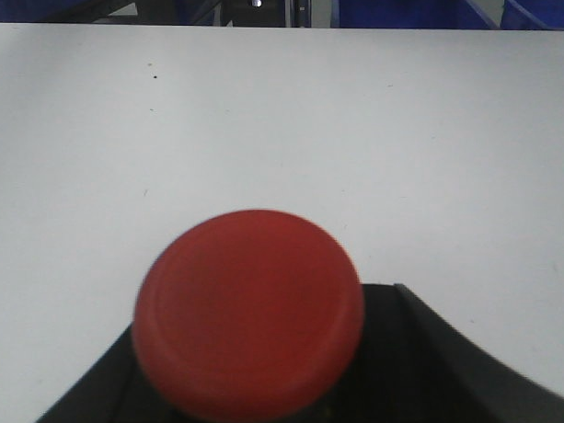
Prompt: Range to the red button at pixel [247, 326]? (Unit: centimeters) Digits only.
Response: 7.6

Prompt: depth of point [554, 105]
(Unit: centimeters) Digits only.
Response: 22.3

